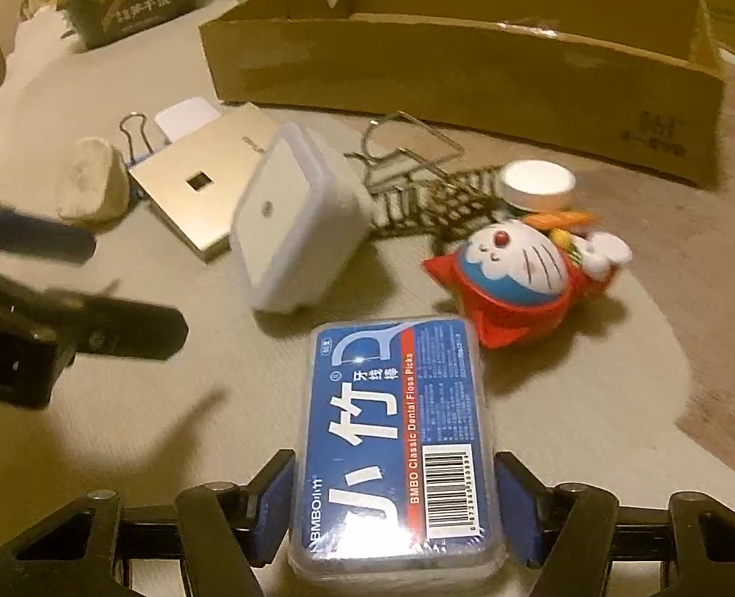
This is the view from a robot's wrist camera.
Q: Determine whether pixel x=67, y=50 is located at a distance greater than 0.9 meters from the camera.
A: No
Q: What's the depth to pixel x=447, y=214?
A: 0.217 meters
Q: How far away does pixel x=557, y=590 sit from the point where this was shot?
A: 0.060 meters
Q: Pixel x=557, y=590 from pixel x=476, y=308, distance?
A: 0.127 meters
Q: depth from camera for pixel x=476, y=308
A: 0.182 meters
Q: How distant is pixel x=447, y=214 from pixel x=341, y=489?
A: 0.133 meters
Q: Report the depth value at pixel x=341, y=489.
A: 0.116 meters
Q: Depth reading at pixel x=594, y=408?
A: 0.175 meters
